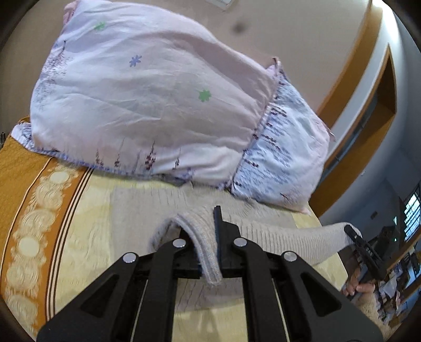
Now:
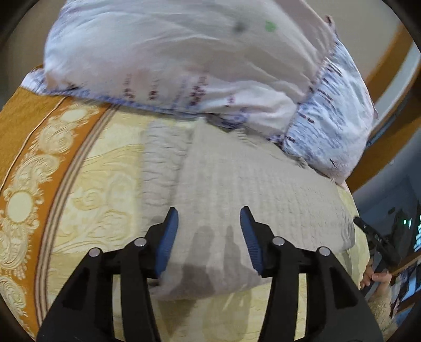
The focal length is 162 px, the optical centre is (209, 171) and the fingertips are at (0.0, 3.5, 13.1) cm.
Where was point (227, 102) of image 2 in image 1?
[174, 165]
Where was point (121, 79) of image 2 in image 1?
[93, 152]
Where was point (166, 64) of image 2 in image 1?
[123, 142]
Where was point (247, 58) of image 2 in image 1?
[186, 128]
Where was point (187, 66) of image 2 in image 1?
[139, 142]
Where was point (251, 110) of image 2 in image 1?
[195, 168]
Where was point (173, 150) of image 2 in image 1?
[133, 208]
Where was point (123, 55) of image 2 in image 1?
[92, 134]
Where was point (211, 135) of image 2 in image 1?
[163, 192]
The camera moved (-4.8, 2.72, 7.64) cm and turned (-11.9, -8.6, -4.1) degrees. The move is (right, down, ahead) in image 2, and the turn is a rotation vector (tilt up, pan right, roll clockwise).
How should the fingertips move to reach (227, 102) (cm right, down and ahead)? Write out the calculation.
Same point in image 1: (174, 165)
Lens distortion: too large to triangulate
Depth ~ 23.8 cm
Right of the camera ~ 2.8 cm
Down from the camera ~ -10.9 cm
Offset = (right, down, depth) - fingertips = (2.8, -10.9, 23.8) - (0.0, 3.5, 13.1) = (2.8, -14.4, 10.7) cm
Between the fingers? no
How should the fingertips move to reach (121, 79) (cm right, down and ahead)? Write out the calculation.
Same point in image 1: (93, 152)
Lens distortion: too large to triangulate
Depth ~ 16.9 cm
Right of the camera ~ -11.9 cm
Down from the camera ~ -12.5 cm
Offset = (right, down, depth) - fingertips = (-11.9, -12.5, 16.9) - (0.0, 3.5, 13.1) = (-11.9, -16.0, 3.8) cm
Between the fingers? no
